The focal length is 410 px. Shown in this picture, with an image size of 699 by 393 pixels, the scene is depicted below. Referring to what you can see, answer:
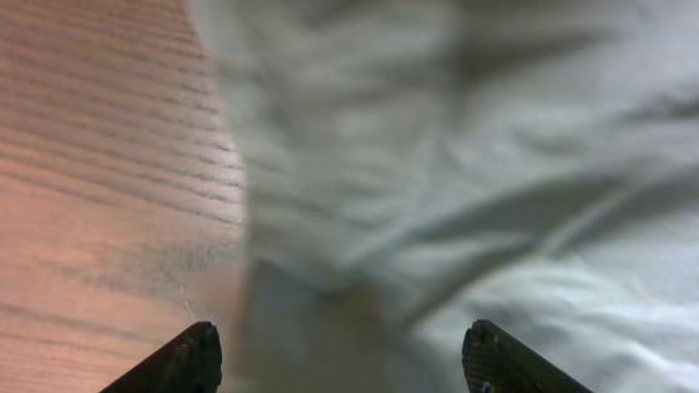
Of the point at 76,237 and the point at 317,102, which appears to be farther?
the point at 76,237

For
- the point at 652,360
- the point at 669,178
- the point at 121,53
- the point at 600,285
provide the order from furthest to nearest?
the point at 652,360 → the point at 600,285 → the point at 669,178 → the point at 121,53

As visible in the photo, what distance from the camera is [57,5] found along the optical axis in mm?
126

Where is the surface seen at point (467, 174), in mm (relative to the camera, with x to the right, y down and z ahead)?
(44, -8, 155)

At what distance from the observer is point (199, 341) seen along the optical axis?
0.271 feet

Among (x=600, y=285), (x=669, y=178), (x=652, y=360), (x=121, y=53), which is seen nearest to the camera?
(x=121, y=53)

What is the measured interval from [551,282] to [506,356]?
0.402ft

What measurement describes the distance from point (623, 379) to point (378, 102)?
19.7cm

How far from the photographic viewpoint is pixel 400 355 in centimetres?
20.3

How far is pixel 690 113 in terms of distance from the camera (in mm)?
143

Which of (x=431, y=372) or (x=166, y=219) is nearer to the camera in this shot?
(x=166, y=219)

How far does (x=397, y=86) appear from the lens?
0.139 m

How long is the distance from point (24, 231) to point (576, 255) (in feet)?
0.755

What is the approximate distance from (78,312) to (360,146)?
155 millimetres

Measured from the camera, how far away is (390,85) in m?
0.138

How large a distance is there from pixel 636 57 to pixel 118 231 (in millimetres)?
200

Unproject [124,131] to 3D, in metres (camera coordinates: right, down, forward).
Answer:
(-0.081, -0.023, 0.146)

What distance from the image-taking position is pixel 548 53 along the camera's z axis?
134 millimetres

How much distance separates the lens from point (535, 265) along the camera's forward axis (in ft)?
0.578

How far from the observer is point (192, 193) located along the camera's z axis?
6.23 inches

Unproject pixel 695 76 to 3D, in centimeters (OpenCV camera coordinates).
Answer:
(11.5, -4.0, 13.7)

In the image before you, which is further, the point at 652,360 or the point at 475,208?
the point at 652,360

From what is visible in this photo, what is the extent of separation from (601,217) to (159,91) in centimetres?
17.3
